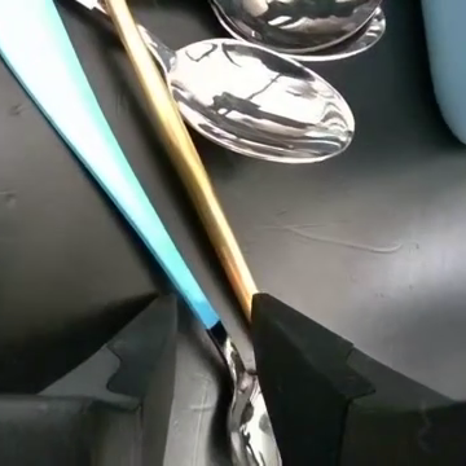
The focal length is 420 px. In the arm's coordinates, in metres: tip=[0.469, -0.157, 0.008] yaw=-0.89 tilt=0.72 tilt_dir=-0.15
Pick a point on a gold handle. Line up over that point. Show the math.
Gold handle: pixel (183, 163)
Spot straight below the gripper: (210, 310)
Offset right in the image ≈ -0.012 m
Offset up in the image ≈ 0.036 m
Image right, in the arm's axes = (cos(yaw), sin(yaw)) = (cos(-0.89), sin(-0.89)) = (0.629, -0.777)
Image up, in the arm's axes = (-sin(yaw), cos(yaw)) = (0.777, 0.629)
Move = offset right × image right + offset up × image up = -0.012 × (0.629, -0.777) + 0.036 × (0.777, 0.629) = (0.020, 0.032) m
Target = tip + move = (0.469, -0.157) + (0.020, 0.032) = (0.489, -0.125) m
Distance to move = √(0.020² + 0.032²) = 0.038 m
Lined up to begin with (within 0.02 m)? 0.038 ≥ 0.02, so no
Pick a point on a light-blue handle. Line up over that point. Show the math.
Light-blue handle: pixel (95, 168)
Spot straight below the gripper: (210, 310)
Offset right in the image ≈ -0.033 m
Offset up in the image ≈ 0.033 m
Image right, in the arm's axes = (cos(yaw), sin(yaw)) = (cos(-0.89), sin(-0.89)) = (0.629, -0.777)
Image up, in the arm's axes = (-sin(yaw), cos(yaw)) = (0.777, 0.629)
Move = offset right × image right + offset up × image up = -0.033 × (0.629, -0.777) + 0.033 × (0.777, 0.629) = (0.005, 0.046) m
Target = tip + move = (0.469, -0.157) + (0.005, 0.046) = (0.474, -0.111) m
Distance to move = √(0.005² + 0.046²) = 0.046 m
Lined up to begin with (within 0.02 m)? 0.046 ≥ 0.02, so no
